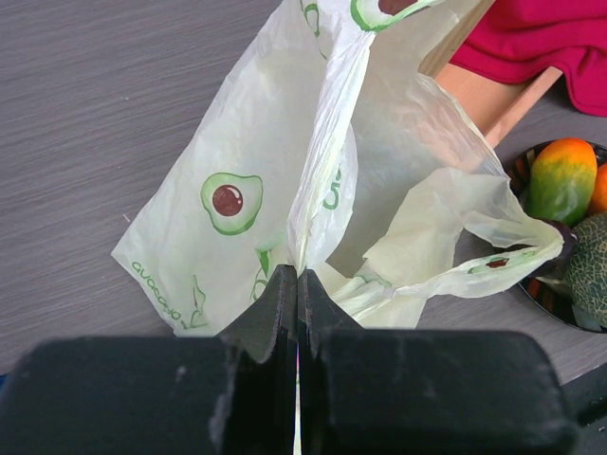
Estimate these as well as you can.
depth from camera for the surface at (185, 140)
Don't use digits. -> Sixteen inches
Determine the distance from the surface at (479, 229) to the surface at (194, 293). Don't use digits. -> Ten inches
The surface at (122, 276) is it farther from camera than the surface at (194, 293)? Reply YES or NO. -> YES
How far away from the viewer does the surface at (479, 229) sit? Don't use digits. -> Thirteen inches
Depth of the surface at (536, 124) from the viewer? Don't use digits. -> Eighteen inches
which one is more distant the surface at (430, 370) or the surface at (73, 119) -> The surface at (73, 119)
